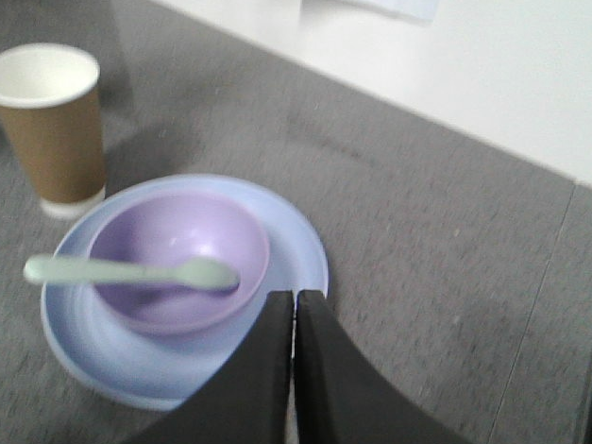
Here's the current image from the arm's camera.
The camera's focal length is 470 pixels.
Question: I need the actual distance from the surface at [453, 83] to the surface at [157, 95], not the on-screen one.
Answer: 38 cm

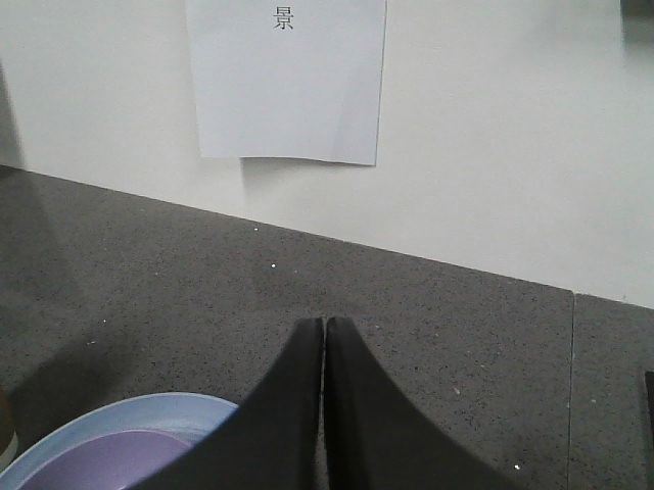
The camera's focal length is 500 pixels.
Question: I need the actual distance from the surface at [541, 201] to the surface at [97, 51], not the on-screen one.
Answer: 58 cm

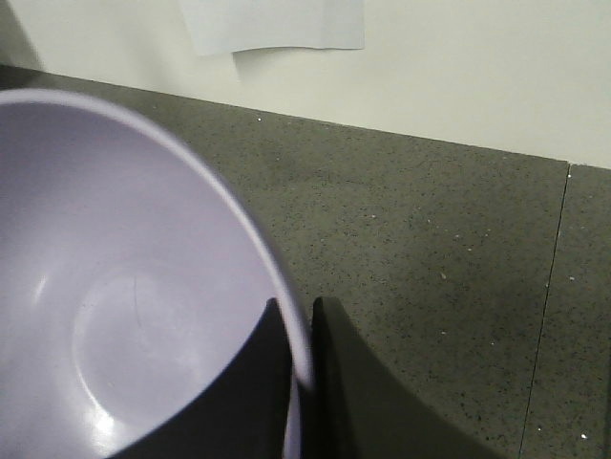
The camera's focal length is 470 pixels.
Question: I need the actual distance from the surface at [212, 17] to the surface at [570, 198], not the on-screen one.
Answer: 43 cm

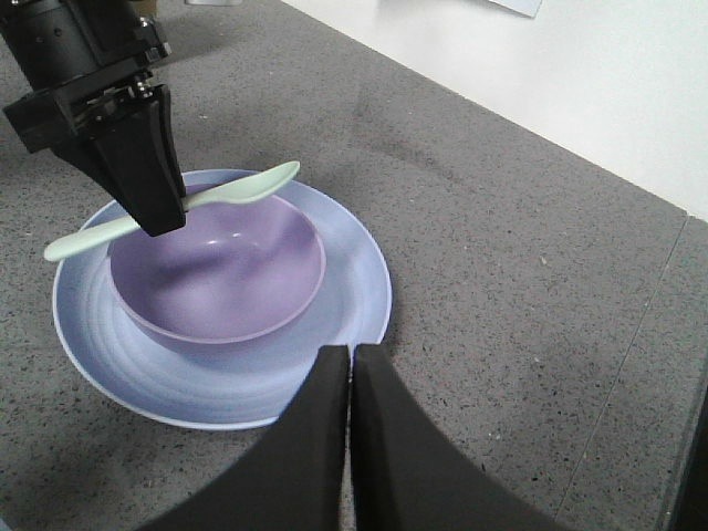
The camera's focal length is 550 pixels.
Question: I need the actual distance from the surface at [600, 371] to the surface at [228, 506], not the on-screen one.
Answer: 40 cm

